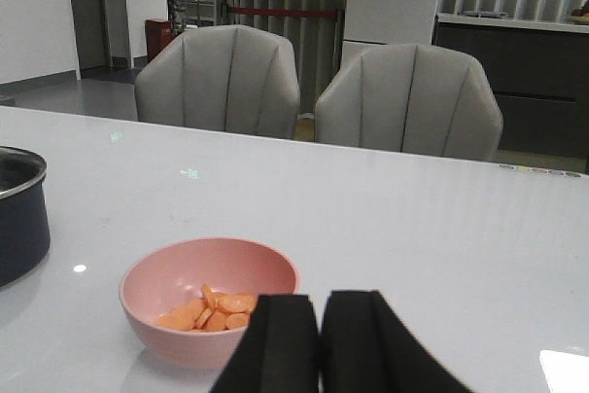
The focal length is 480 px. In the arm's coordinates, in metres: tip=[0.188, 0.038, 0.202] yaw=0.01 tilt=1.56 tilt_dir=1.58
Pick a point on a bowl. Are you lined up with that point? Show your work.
Bowl: at (199, 302)
Going straight down, the gripper lands at: (320, 329)
Gap right in the image ~ -0.094 m
Gap up in the image ~ 0.255 m
Image right, in the arm's axes = (cos(yaw), sin(yaw)) = (cos(0.01), sin(0.01)) = (1.000, 0.010)
Image up, in the arm's axes = (-sin(yaw), cos(yaw)) = (-0.010, 1.000)
Move = gap right * image right + gap up * image up = -0.094 * (1.000, 0.010) + 0.255 * (-0.010, 1.000) = (-0.097, 0.254) m
Target = tip + move = (0.188, 0.038) + (-0.097, 0.254) = (0.091, 0.292) m
Distance to move = sqrt((-0.097)**2 + 0.254**2) = 0.272 m
Lined up (within 0.02 m)? 0.272 >= 0.02, so no
